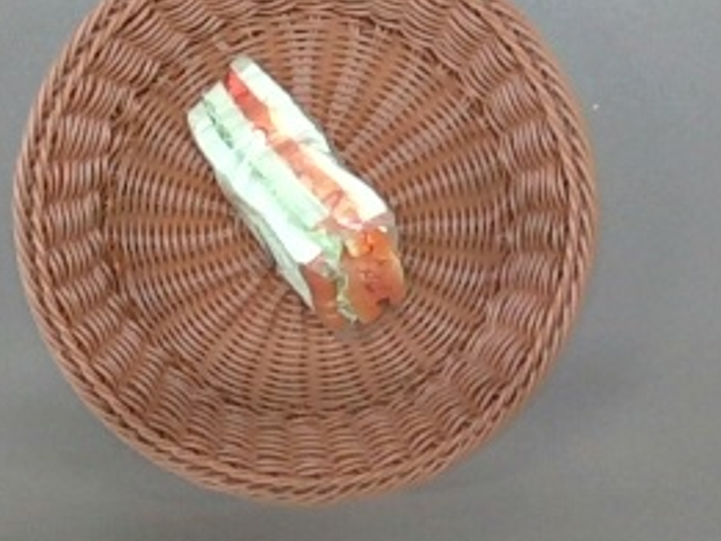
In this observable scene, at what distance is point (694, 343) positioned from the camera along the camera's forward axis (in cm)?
61.0

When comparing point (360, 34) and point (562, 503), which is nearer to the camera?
point (360, 34)

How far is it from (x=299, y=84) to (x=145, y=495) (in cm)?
25.0

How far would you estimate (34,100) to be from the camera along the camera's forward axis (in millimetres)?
589

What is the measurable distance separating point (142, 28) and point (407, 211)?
6.54 inches

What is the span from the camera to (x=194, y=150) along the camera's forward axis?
0.579m

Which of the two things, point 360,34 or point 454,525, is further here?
point 454,525

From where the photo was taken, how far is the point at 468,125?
1.910ft

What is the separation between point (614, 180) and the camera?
598mm

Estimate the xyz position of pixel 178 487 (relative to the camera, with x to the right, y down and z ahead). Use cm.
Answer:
(-10.6, 12.6, 61.4)

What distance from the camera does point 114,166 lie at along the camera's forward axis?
0.578 metres

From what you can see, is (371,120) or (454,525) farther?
(454,525)

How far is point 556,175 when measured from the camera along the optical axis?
55.4 centimetres

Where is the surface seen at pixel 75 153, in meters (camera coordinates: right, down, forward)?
(-0.147, -0.060, 0.555)

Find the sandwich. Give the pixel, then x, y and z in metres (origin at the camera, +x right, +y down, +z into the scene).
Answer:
(296, 197), at (-0.029, -0.032, 0.484)

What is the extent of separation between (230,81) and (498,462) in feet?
0.857

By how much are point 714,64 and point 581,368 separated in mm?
180

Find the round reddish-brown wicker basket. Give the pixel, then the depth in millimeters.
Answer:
(100, 271), 577 millimeters

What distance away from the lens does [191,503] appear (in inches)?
24.20
